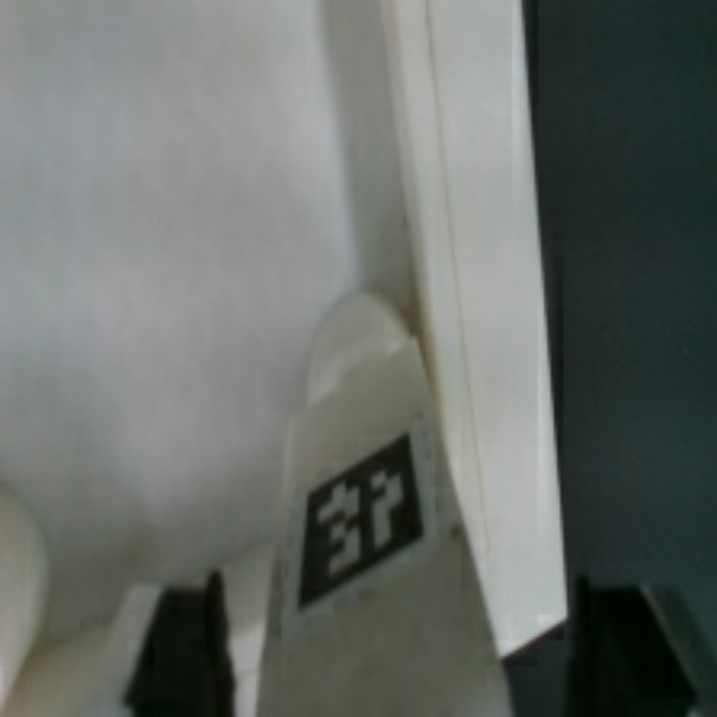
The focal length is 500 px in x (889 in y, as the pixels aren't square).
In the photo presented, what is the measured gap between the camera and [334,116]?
13.9 centimetres

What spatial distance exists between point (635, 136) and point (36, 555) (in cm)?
18.9

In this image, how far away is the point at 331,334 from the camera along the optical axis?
5.63 inches

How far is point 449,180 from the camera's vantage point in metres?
0.119

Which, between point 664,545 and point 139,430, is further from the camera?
point 664,545

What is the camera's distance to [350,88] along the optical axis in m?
0.138

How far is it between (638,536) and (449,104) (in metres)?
0.117

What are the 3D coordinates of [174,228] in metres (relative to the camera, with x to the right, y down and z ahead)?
(-0.052, -0.019, 0.140)

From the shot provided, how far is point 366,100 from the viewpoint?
0.139m

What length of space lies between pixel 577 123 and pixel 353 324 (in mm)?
74

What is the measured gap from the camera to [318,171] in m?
0.141

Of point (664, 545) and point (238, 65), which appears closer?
point (238, 65)

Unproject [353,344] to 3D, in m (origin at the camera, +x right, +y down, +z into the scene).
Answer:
(-0.003, -0.001, 0.135)

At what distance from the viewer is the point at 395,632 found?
71 mm

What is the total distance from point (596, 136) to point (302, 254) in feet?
0.291

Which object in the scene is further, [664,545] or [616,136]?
[664,545]

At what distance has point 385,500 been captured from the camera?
0.285 ft

